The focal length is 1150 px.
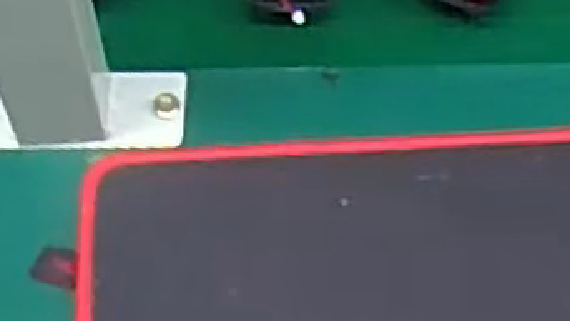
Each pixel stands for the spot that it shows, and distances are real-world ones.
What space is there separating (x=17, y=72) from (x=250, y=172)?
99mm

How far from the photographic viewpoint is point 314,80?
1.689ft

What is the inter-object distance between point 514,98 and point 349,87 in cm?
7.3

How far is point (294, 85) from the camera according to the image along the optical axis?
1.682 ft

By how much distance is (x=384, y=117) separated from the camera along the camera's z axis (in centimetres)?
50.2

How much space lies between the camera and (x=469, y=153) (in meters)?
0.485

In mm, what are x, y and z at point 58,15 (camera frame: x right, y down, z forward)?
(-80, -51, 417)

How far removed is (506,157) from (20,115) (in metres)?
0.200

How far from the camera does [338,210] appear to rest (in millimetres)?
479

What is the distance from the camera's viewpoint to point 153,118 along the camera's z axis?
1.639ft

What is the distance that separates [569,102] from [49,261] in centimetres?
23.0

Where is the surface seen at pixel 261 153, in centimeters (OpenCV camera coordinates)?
(-0.9, -0.3, 47.8)

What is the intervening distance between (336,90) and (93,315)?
14.5cm

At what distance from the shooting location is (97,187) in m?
0.480

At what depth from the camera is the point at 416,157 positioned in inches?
19.10

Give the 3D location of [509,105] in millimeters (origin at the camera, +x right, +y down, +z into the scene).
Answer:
(99, -24, 500)

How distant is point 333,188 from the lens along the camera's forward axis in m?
0.480

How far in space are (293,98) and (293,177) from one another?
4.7cm
